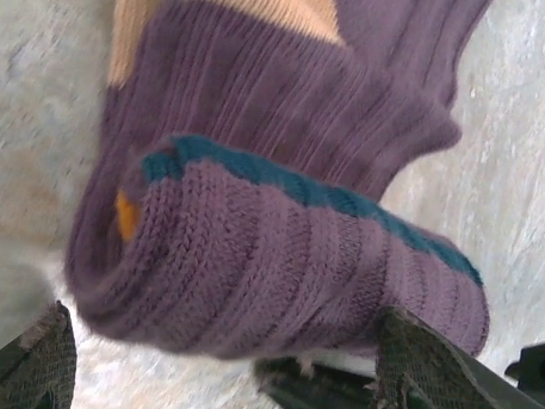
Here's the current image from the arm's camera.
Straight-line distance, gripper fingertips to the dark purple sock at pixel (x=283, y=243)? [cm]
Roughly 2.7 centimeters.
